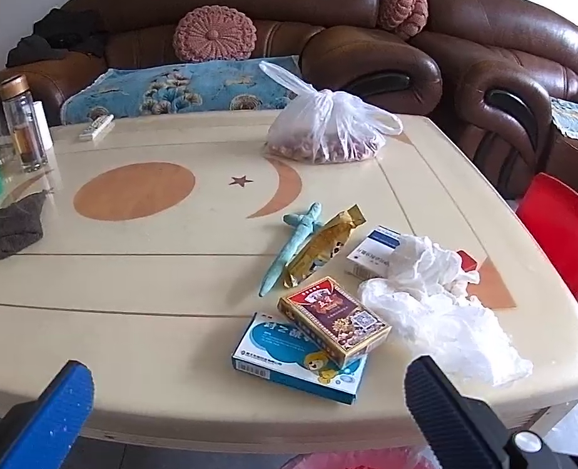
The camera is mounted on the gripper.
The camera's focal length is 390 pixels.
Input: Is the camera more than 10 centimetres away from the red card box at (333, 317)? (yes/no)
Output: Yes.
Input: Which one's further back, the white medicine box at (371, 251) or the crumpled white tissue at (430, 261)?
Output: the white medicine box
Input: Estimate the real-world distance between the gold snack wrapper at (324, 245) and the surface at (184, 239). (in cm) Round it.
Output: My estimate is 19 centimetres.
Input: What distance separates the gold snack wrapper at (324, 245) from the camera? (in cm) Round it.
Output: The camera is 41 centimetres from the gold snack wrapper at (324, 245).
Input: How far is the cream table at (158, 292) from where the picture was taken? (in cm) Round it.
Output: About 41 centimetres from the camera.
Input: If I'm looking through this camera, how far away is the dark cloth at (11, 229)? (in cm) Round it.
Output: Its depth is about 46 centimetres.
